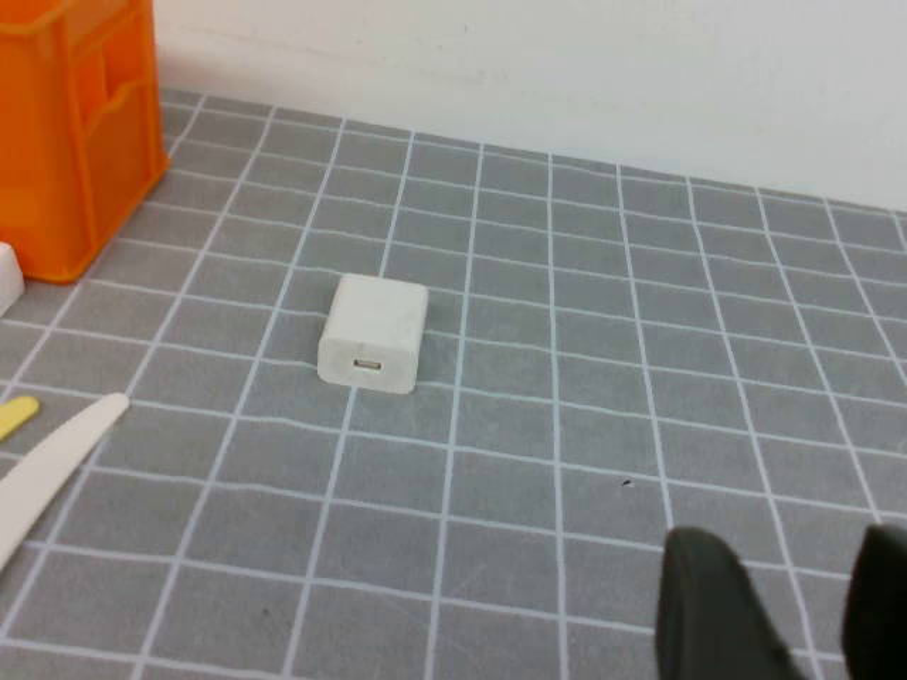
To grasp the white charger block at (370, 343), the gripper must open about 4.4 centimetres.
The photo places the white charger block at (370, 343) at a depth of 38.7 centimetres.
